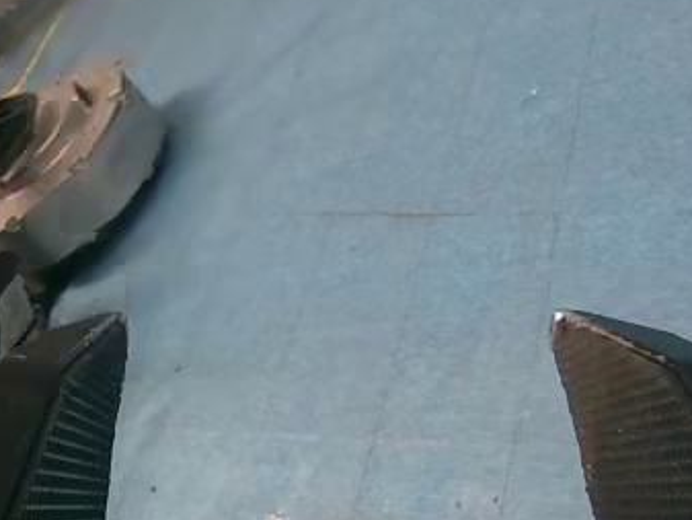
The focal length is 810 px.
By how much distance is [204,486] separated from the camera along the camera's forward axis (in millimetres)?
239

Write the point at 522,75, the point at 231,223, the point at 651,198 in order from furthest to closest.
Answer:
the point at 231,223
the point at 522,75
the point at 651,198

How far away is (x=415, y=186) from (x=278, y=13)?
182 mm

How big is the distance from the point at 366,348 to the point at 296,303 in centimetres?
4.1

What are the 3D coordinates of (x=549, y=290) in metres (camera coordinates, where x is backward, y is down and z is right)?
(-0.184, 0.007, 0.044)

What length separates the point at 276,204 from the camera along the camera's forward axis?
29.4cm

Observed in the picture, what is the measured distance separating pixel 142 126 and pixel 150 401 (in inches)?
5.23

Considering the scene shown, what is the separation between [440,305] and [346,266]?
4.4 cm

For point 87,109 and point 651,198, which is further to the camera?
point 87,109

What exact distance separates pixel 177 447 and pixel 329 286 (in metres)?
0.073

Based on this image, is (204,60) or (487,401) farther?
(204,60)

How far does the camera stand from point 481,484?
172 mm

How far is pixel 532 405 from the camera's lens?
172 mm

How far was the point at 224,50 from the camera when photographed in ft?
1.331

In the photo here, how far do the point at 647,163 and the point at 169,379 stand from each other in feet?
0.566

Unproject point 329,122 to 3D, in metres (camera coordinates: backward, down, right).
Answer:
(-0.295, -0.050, -0.006)

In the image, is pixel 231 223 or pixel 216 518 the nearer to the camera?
pixel 216 518

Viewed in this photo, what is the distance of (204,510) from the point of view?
0.767 feet

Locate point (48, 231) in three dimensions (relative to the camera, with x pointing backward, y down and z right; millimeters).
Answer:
(-334, -12, -127)

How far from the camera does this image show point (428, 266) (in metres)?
0.215

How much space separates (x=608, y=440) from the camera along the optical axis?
9.6 centimetres

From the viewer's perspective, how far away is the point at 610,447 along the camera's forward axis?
9.5 cm

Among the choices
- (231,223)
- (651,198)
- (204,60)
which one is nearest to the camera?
(651,198)
